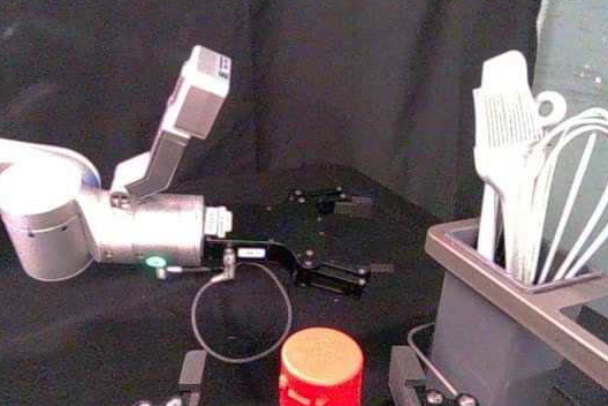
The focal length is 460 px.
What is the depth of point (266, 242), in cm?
35.4
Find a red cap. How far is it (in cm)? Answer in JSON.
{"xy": [321, 361], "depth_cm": 15.7}
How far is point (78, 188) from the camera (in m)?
0.333
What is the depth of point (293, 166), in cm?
83.5
